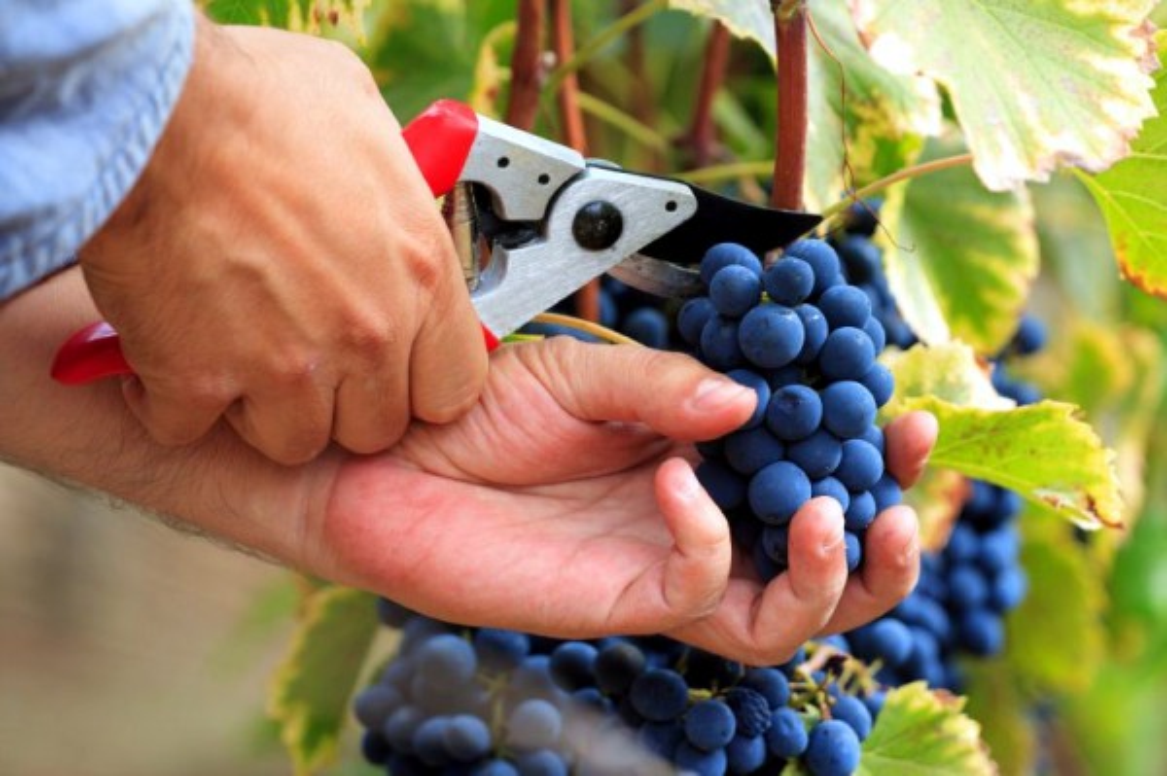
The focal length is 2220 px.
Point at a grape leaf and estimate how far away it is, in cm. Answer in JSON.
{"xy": [1006, 436], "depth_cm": 60.5}
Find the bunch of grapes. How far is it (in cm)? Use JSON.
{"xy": [959, 572], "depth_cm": 76.2}
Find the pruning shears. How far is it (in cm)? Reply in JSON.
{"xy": [535, 228], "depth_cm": 58.0}
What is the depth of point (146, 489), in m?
0.622
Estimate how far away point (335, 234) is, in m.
0.520
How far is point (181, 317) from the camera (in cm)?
52.3
